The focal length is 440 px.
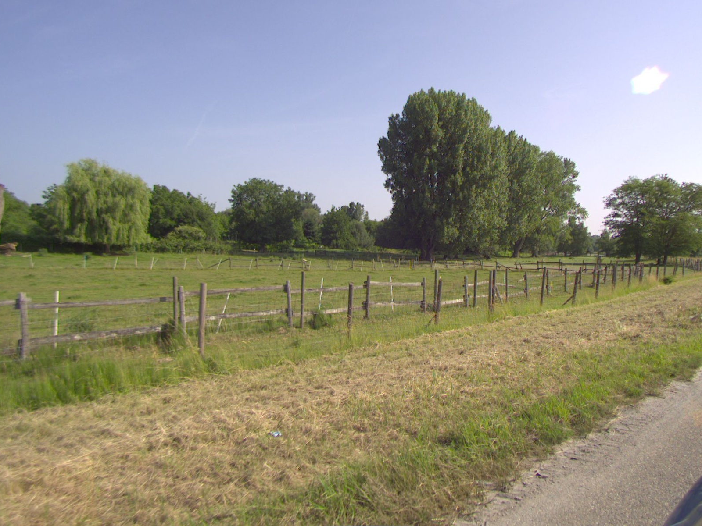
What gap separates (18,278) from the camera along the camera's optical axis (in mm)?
33384

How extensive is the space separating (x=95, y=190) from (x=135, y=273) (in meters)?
27.7

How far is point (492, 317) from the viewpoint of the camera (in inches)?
478

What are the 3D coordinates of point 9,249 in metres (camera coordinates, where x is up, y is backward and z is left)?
(1.70, -59.38, 45.07)

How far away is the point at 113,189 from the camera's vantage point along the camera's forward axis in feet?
202

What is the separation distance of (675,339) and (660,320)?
9.45ft

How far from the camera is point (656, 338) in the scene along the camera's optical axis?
736 cm

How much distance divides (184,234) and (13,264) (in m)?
38.4

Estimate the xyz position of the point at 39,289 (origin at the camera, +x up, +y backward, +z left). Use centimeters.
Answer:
(-157, -2762, 1912)

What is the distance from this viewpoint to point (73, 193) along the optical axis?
5780 centimetres

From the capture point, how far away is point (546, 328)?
10.0m

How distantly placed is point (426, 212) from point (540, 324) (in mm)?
68993

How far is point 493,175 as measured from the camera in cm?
7624

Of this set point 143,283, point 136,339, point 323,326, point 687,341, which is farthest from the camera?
point 143,283

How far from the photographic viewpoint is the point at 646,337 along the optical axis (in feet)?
24.6

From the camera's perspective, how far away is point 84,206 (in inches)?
2320

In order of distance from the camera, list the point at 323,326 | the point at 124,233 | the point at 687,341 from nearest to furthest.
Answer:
the point at 687,341 < the point at 323,326 < the point at 124,233

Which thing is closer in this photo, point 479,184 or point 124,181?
point 124,181

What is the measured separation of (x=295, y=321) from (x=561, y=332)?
25.7 ft

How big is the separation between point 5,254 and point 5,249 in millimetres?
642

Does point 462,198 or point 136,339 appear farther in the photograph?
point 462,198

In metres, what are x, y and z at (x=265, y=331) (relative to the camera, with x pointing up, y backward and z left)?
(-1.69, -11.34, 2.20)

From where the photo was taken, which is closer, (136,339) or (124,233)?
(136,339)
